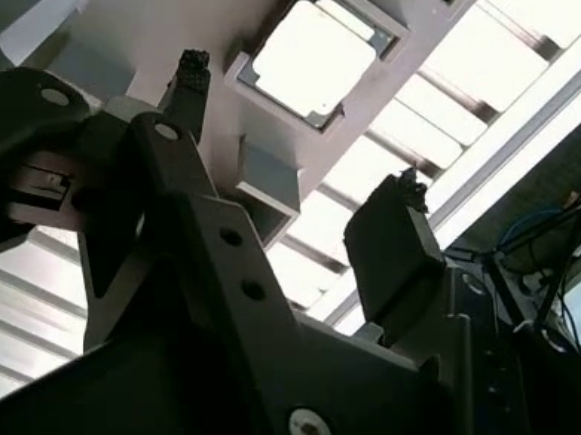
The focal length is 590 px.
How far into the scene is pixel (x=128, y=8), counting from the camera?
Options: 5.8 in | 9.9 in
9.9 in

Which is the more distant of pixel (x=280, y=48) and pixel (x=563, y=293)?
Options: pixel (x=563, y=293) | pixel (x=280, y=48)
pixel (x=563, y=293)

Measure how far pixel (x=67, y=334) and pixel (x=563, y=293) are from each other.
Options: 48.6 in | 32.4 in
48.6 in

Can you estimate how far pixel (x=574, y=180) is from pixel (x=109, y=17)?
Options: 51.4 in | 22.0 in | 33.6 in | 14.4 in
51.4 in

